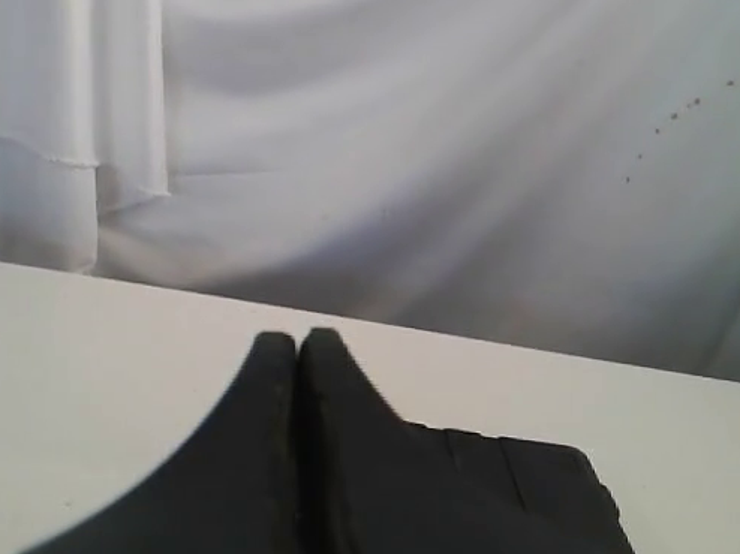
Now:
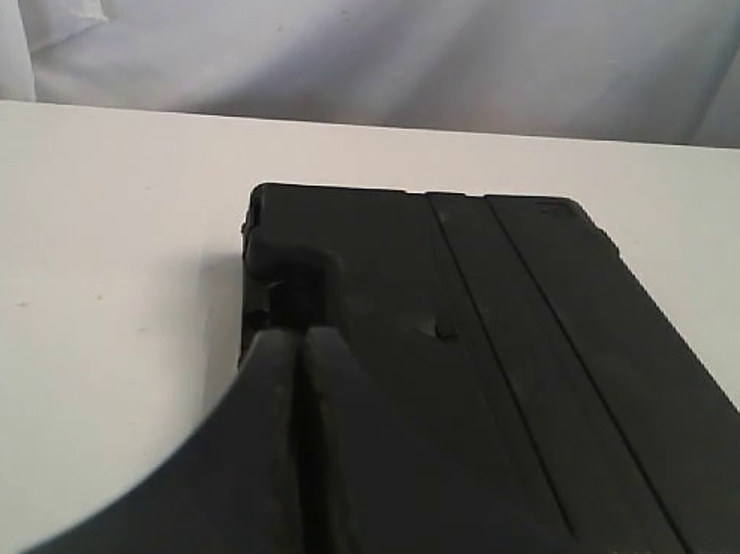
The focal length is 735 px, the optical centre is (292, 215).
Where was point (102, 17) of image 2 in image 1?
[167, 193]
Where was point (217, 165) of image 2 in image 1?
hidden
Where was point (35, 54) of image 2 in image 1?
[102, 219]
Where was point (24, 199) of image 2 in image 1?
[82, 388]
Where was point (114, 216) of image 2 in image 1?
[160, 413]
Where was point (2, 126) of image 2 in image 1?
[69, 305]
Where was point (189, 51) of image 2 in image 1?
[240, 228]
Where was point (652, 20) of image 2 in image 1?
[674, 241]
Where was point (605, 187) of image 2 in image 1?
[619, 419]
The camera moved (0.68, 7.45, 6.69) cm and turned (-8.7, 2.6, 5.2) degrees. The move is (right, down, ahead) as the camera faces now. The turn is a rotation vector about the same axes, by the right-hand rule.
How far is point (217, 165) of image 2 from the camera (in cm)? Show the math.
In image 1: hidden, so can't triangulate
Depth ≈ 59.6 cm
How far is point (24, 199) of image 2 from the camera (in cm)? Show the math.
In image 1: (82, 388)
Lens distortion: small
With the camera's turn undone = (82, 388) rotated by (8.7, -2.6, -5.2) degrees = (63, 294)
Parallax in y = 294 - 199 = 95 px
Pixels from centre = 294 - 215 = 79 px
Depth = (focal length × move down - pixels from centre × move ahead) / parallax = (735 × 7.45 - 79 × 6.69) / 95 = (5475.75 - 528.51) / 95 = 4947.24 / 95 = 52.1 cm
